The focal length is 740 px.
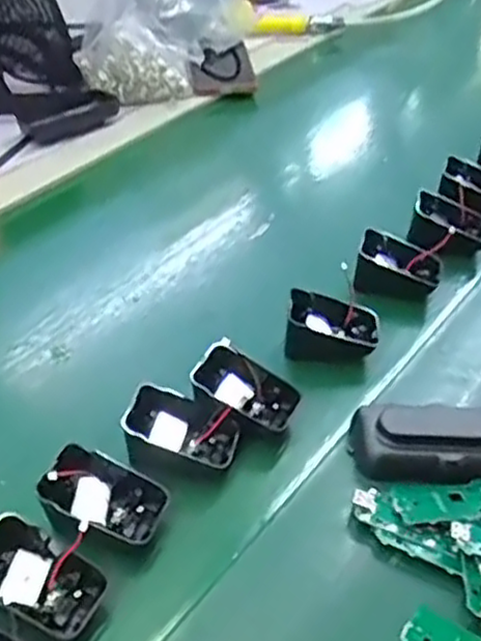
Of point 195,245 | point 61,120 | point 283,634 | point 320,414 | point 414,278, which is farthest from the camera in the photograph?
point 61,120

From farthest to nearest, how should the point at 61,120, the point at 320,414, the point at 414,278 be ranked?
1. the point at 61,120
2. the point at 414,278
3. the point at 320,414

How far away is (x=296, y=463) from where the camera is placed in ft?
1.57

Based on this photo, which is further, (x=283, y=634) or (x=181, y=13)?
(x=181, y=13)

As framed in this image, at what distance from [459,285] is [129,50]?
1.609ft

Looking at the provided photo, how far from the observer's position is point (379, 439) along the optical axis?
449mm

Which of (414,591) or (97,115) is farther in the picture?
(97,115)

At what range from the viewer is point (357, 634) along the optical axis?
0.37 metres

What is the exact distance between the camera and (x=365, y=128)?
3.960 ft

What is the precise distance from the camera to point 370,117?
121.2cm

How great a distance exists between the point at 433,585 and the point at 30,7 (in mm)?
771

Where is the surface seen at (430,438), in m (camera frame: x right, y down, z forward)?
(0.114, 0.071, 0.445)

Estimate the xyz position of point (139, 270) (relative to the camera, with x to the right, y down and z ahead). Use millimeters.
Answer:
(-87, -42, 642)

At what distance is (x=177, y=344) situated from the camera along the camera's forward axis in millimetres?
586

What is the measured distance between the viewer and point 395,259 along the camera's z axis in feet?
2.01

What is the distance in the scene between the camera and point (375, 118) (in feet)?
3.90

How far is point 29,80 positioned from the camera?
0.92 metres

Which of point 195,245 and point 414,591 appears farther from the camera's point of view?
point 195,245

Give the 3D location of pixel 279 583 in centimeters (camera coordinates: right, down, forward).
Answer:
(2.1, 14.1, 38.7)

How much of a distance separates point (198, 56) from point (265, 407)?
0.54m

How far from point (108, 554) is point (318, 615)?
12.4cm

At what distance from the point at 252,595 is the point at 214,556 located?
52mm

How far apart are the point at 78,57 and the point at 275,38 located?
299mm
